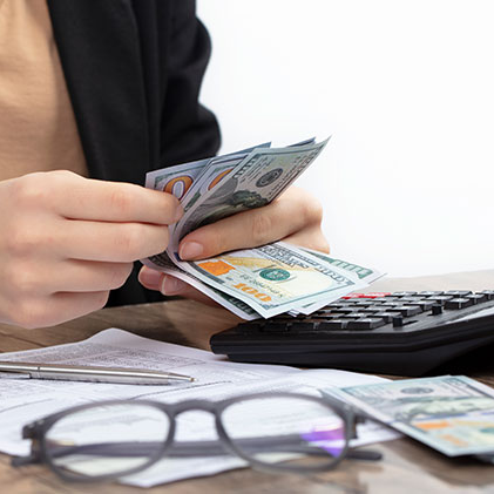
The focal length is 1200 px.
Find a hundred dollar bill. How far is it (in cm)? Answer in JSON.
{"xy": [270, 277], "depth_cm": 70.7}
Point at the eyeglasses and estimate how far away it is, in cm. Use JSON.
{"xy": [156, 428], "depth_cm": 51.8}
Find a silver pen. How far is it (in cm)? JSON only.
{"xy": [61, 371], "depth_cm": 61.7}
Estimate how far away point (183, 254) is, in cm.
71.1
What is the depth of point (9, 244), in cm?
62.9
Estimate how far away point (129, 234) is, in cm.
63.0
